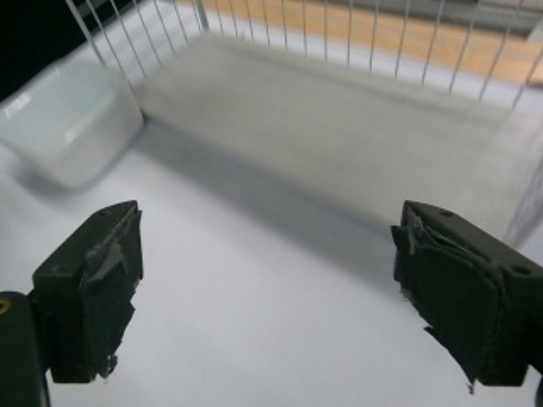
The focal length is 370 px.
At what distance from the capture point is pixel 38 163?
31.4 cm

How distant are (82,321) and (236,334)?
0.675ft

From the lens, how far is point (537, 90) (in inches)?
13.06

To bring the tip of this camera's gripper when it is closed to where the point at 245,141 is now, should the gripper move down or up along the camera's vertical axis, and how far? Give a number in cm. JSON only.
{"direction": "up", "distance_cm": 6.4}

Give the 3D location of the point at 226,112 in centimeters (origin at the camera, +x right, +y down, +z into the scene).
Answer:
(-4.6, -9.2, 37.3)

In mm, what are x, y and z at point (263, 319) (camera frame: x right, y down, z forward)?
(-6, 82, 261)

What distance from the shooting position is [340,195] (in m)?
0.297

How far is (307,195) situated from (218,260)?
0.306 feet

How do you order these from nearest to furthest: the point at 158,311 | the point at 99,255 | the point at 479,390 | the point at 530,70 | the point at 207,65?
the point at 99,255
the point at 479,390
the point at 158,311
the point at 530,70
the point at 207,65

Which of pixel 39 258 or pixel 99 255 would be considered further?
pixel 39 258

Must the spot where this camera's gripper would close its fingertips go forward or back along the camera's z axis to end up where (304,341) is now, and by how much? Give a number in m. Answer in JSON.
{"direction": "forward", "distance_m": 0.137}

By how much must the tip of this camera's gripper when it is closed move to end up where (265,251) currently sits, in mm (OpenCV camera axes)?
(-3, 32, 179)

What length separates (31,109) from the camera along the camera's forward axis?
1.126ft

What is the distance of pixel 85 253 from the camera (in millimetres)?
69

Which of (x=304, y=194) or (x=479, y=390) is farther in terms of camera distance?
(x=304, y=194)

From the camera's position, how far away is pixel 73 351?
2.57 inches

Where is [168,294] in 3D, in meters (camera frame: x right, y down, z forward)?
(-0.080, 0.071, 0.281)

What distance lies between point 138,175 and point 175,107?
0.288ft

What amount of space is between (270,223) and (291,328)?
0.087 m

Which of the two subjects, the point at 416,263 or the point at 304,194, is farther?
the point at 304,194

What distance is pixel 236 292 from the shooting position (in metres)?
0.275

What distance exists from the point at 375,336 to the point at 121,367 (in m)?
0.177

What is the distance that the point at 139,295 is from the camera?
28.2 centimetres

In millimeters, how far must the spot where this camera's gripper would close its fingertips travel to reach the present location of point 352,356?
167

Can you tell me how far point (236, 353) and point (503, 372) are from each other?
0.202m

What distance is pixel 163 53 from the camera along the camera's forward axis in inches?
18.59

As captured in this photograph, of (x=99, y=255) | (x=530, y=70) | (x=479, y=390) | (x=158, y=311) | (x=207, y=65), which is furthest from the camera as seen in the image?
(x=207, y=65)
